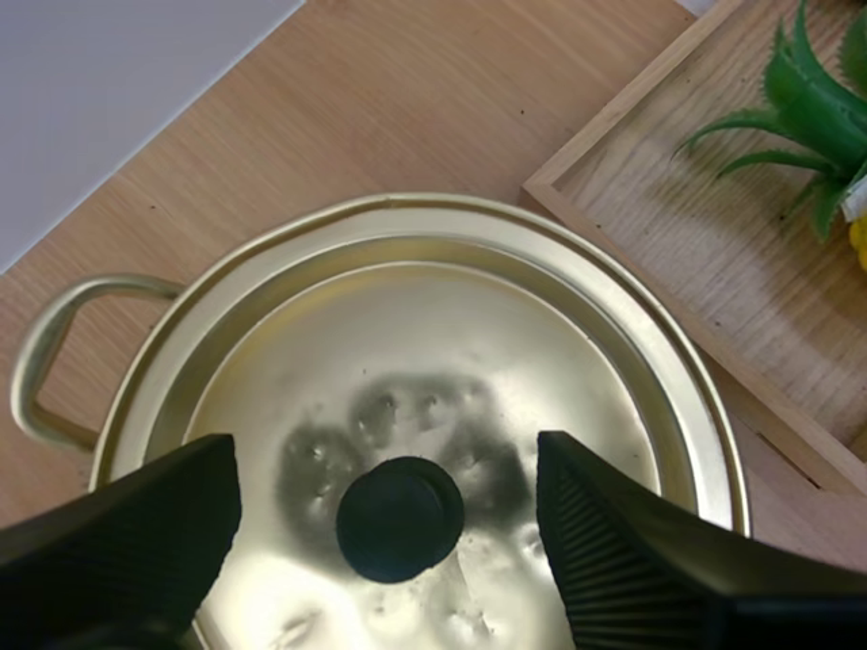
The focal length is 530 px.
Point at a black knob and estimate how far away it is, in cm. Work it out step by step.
Location: (398, 517)
Endpoints: (371, 470), (426, 568)
Span in pixels = √((426 − 371)² + (568 − 470)²) = 112 px
Physical span ≈ 2.3 cm
Distance = focal length × physical span ÷ span in pixels = 530 × 2.3 ÷ 112 = 10.9 cm
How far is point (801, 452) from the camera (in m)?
0.19
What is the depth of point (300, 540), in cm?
13.5
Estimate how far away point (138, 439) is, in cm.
14.2
